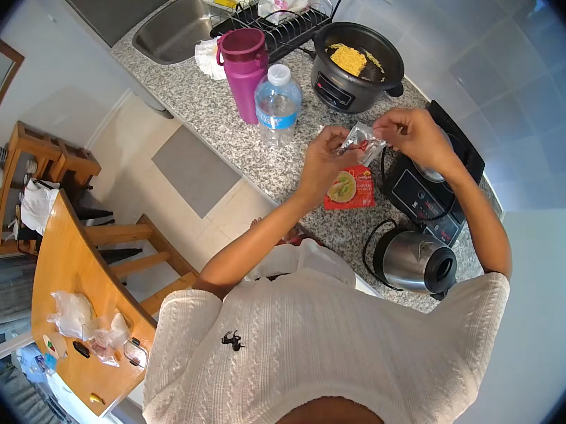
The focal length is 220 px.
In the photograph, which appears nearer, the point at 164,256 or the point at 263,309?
the point at 263,309

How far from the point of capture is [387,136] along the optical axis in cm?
25.8

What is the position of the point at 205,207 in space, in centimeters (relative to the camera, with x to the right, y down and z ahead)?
(-47.9, -2.8, 129.1)

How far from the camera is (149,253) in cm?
121.8

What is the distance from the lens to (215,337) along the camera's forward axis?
20.7cm

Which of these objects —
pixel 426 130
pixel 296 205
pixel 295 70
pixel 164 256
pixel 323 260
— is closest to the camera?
pixel 426 130

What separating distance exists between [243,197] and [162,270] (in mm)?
694

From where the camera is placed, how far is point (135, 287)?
3.882 ft

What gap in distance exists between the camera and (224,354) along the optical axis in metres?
0.179

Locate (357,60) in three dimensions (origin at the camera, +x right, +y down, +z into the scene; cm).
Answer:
(17.7, -35.7, 39.9)

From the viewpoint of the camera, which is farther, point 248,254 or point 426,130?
point 248,254

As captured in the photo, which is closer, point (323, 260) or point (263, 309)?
point (263, 309)

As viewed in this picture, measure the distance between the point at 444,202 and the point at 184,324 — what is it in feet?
2.044

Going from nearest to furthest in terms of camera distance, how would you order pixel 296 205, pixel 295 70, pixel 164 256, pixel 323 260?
pixel 296 205, pixel 323 260, pixel 295 70, pixel 164 256

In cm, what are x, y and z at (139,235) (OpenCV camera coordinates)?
(-83.5, 14.2, 106.7)

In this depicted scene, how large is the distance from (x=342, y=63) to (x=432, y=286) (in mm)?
512

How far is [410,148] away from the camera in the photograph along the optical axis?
0.228 metres

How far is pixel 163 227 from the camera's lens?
1.278 meters

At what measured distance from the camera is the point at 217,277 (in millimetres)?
315

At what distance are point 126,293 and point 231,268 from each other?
493mm

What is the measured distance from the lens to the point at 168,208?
1.290 metres

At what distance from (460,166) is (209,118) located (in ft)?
1.770

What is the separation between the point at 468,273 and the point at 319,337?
2.245 ft
